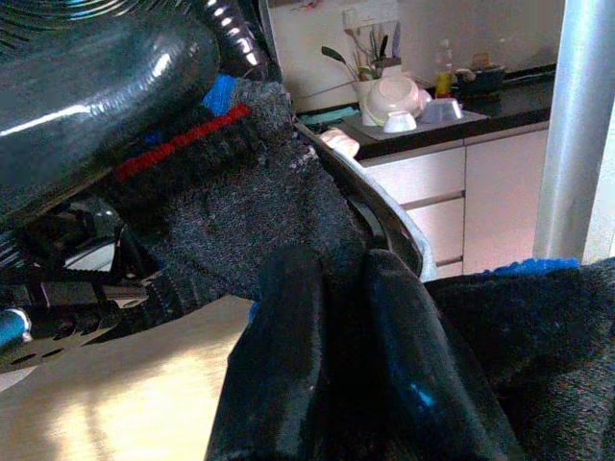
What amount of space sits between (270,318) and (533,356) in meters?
0.060

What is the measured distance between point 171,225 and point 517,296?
0.088m

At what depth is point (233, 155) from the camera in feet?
0.339

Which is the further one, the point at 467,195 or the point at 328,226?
the point at 467,195

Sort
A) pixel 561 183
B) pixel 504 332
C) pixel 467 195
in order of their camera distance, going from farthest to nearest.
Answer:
pixel 467 195 → pixel 561 183 → pixel 504 332

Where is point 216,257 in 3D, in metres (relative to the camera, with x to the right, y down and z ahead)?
(-0.025, 0.009, 0.106)

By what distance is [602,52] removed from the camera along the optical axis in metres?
0.193

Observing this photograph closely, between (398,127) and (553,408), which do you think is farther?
(398,127)

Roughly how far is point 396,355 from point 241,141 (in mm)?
67

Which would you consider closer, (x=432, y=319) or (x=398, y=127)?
(x=432, y=319)

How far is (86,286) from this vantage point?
118 millimetres

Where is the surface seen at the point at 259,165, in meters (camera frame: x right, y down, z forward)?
(-0.013, -0.016, 0.106)

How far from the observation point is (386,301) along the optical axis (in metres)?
0.075

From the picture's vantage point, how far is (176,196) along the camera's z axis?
0.103 metres

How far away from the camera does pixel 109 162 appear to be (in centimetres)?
6.9

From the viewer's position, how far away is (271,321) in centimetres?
6.6

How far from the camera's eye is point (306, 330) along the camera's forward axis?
6.4cm

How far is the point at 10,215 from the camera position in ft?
0.222

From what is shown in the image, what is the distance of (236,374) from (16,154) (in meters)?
0.050

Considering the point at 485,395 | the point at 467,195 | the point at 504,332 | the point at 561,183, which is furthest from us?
the point at 467,195

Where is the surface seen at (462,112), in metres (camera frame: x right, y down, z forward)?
(0.396, -0.288, 0.984)

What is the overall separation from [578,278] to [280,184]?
7.6 cm

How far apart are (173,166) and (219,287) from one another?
0.034m
